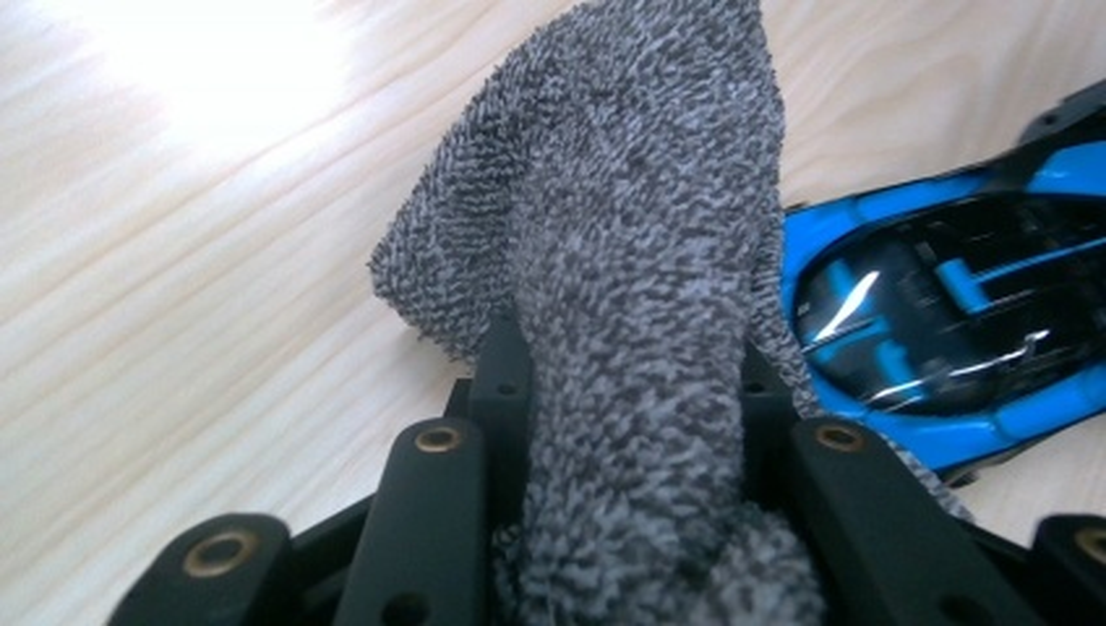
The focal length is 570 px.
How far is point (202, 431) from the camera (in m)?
0.120
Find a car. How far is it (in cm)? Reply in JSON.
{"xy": [942, 285], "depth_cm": 11.4}
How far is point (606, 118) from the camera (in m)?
0.081
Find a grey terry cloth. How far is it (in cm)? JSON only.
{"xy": [593, 215], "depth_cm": 7.6}
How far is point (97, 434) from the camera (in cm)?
11.8
